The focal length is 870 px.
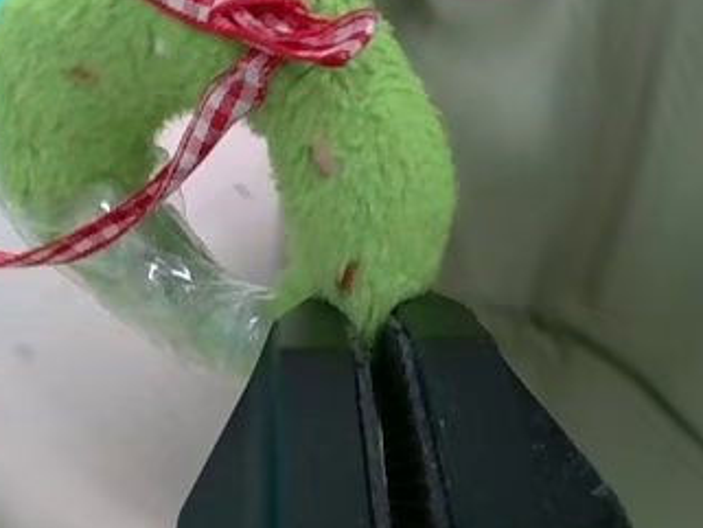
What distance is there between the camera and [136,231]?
0.371ft

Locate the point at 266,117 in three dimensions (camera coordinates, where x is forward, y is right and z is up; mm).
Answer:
(99, -10, 17)

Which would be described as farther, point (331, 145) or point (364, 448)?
point (331, 145)

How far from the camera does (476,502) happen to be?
0.065 meters

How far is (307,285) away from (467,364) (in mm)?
26

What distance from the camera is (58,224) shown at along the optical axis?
0.112 m

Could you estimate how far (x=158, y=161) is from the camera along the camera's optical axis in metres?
0.110

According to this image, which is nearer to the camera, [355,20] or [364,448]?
[364,448]

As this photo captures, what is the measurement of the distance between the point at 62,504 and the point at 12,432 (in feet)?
0.090

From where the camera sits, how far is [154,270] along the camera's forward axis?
114mm

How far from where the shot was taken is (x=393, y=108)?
0.306 ft

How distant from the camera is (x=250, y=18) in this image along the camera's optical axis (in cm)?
9.3

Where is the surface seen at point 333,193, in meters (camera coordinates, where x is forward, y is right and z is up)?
(0.094, -0.002, 0.008)

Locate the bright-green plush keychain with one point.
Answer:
(220,106)

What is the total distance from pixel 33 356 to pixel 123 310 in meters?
0.115

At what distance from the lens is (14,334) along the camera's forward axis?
0.228m

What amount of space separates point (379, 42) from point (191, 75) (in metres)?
0.022
